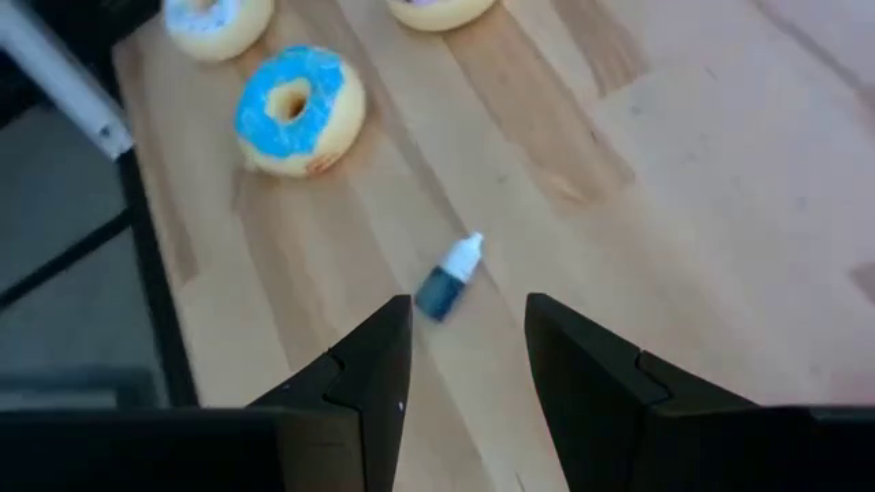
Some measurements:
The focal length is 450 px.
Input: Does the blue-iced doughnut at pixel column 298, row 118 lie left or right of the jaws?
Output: Left!
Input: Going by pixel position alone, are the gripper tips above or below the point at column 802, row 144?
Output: In the picture, the gripper tips are below the point at column 802, row 144.
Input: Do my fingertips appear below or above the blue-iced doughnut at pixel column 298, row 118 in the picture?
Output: In the picture, the fingertips are below the blue-iced doughnut at pixel column 298, row 118.
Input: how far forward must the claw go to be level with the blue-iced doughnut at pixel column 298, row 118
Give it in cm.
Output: Estimated 17.0 centimeters.
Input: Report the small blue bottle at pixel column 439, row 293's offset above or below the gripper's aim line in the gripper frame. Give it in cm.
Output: Move 4.4 centimeters down.
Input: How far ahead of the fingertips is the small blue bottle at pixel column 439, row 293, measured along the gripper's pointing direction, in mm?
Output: About 102 millimeters along the axis.
